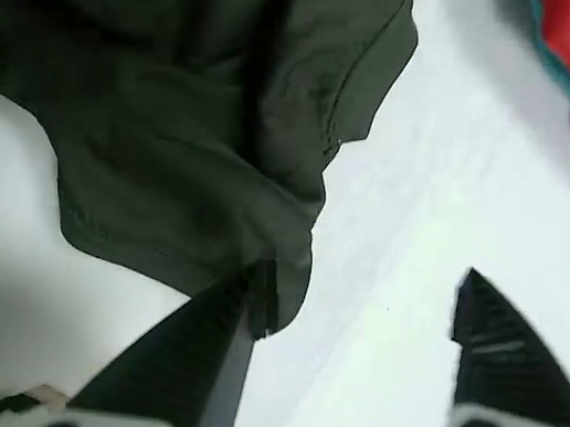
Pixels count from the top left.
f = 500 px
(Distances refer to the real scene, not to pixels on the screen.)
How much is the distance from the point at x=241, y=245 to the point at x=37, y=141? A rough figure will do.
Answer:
9 centimeters
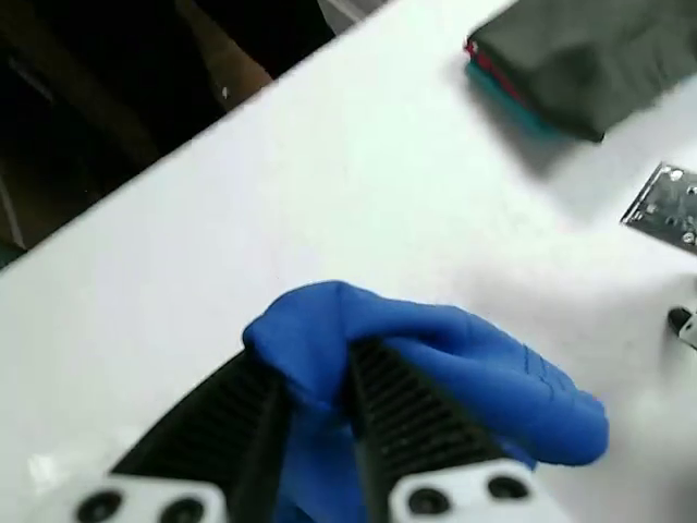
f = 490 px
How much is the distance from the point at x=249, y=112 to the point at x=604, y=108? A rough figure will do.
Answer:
35 centimeters
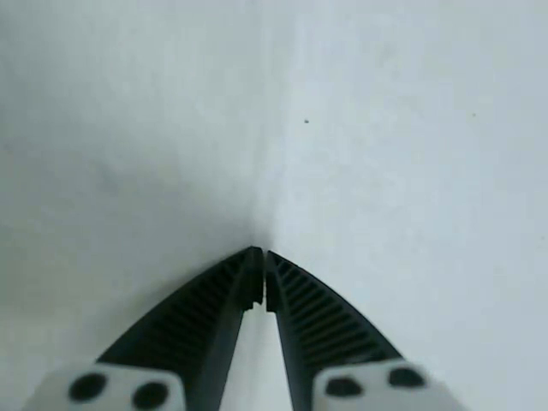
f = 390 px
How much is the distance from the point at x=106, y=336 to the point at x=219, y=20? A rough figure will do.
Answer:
10 centimeters
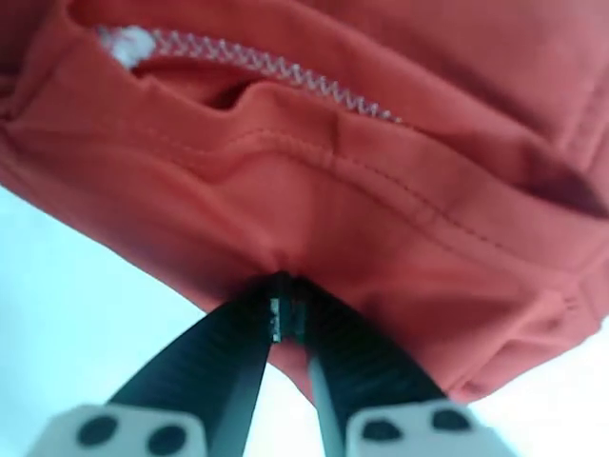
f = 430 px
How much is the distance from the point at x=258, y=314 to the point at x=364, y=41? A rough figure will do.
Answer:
7 centimeters
